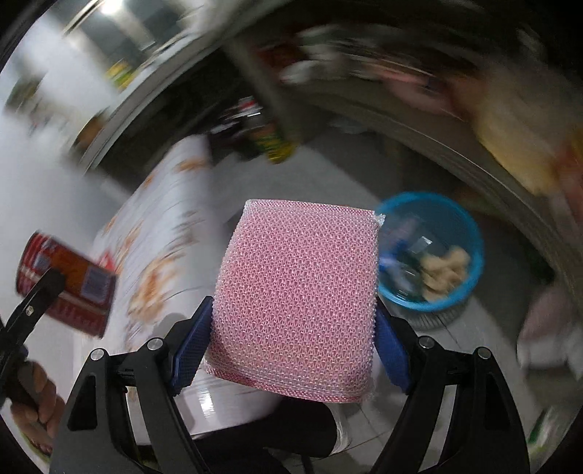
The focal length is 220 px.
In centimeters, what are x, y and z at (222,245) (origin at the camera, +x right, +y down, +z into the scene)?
(-9.7, 0.7, 31.6)

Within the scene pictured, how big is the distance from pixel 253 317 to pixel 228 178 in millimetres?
1322

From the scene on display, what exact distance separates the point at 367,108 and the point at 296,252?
0.46 m

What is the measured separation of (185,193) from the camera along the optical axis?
0.39 metres

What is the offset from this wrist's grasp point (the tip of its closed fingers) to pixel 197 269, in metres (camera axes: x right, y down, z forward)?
(-0.115, -0.001, 0.134)

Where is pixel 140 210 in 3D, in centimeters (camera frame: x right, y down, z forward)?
(-38.2, -7.9, 48.0)

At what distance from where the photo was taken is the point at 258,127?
931mm

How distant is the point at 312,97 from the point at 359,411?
933 millimetres

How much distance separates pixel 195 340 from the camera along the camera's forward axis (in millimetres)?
83

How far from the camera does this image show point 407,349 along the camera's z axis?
69 millimetres

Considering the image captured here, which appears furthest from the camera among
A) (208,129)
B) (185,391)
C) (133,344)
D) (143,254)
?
(208,129)

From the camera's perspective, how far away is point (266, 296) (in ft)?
0.33

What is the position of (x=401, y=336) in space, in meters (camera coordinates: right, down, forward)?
(0.045, 0.038, 0.076)

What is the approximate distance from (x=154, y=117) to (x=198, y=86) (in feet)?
1.12

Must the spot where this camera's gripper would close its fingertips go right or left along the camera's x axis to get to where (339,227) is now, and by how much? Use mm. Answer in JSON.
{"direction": "right", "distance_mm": 25}

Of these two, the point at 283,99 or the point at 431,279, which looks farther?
the point at 283,99

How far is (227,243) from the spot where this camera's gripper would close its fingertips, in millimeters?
225

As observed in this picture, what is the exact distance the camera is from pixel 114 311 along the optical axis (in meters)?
0.31

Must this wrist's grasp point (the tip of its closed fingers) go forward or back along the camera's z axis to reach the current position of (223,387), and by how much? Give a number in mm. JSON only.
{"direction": "forward", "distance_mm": 35}

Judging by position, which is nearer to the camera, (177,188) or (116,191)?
(177,188)

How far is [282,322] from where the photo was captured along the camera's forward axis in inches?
3.72

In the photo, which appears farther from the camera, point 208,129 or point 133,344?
point 208,129

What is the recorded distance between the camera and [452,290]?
0.34 m

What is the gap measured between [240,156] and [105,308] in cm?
124.4

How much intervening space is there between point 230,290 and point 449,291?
428 millimetres

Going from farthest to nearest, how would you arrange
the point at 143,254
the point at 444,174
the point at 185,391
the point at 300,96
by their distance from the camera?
1. the point at 300,96
2. the point at 444,174
3. the point at 143,254
4. the point at 185,391

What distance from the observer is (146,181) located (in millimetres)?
602
